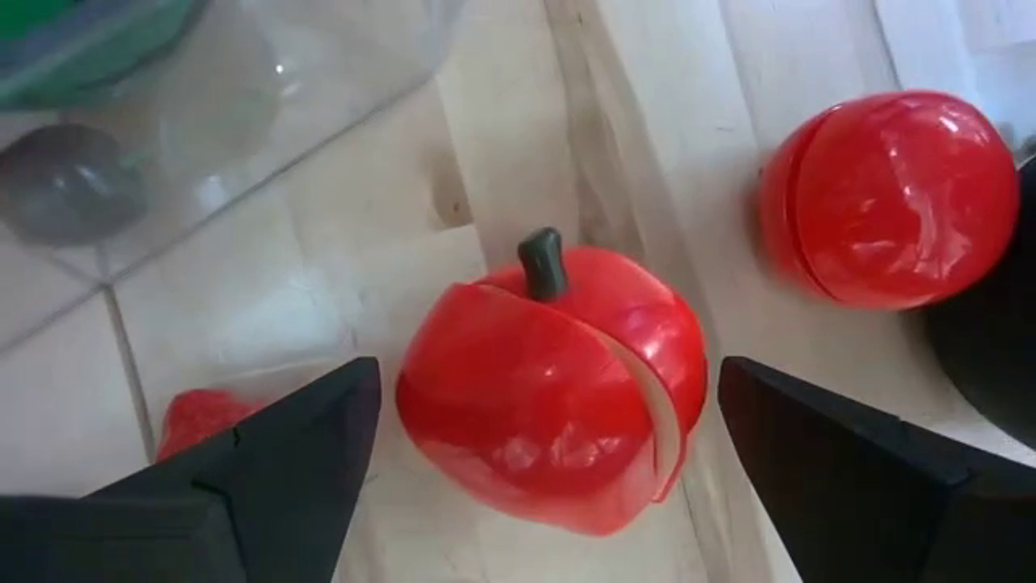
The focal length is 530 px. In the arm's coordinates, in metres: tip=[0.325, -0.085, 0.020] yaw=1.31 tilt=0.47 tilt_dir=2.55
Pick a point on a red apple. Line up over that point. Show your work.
Red apple: at (551, 407)
Spot straight below the gripper: (566, 380)
Offset right in the image ≈ -0.008 m
Offset up in the image ≈ -0.002 m
Image right, in the arm's axes = (cos(yaw), sin(yaw)) = (cos(1.31), sin(1.31)) = (0.258, 0.966)
Image up, in the arm's axes = (-sin(yaw), cos(yaw)) = (-0.966, 0.258)
Move = offset right × image right + offset up × image up = -0.008 × (0.258, 0.966) + (-0.002) × (-0.966, 0.258) = (0.000, -0.008) m
New position = tip + move = (0.325, -0.085) + (0.000, -0.008) = (0.325, -0.093) m
Distance to move = √(0.000² + (-0.008)²) = 0.008 m
Lined up to begin with (within 0.02 m)? 0.008 < 0.02, so yes
